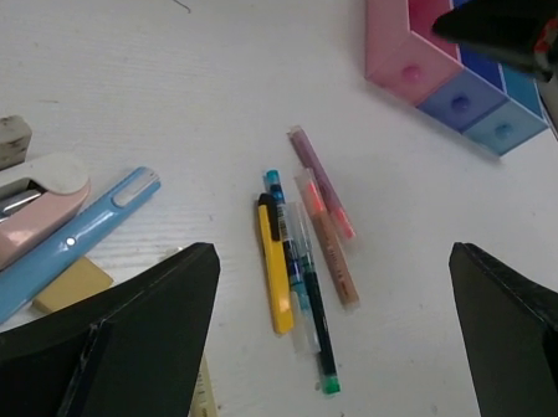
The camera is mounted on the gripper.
Tapping the stapler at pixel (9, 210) on its left edge sends it which way, toward the centre or away from the centre of the image? Answer: Toward the centre.
On which side of the stapler, right or left as the camera sees it, should a brace go so it doesn't tip when the gripper pulls it sideways? Answer: Right.
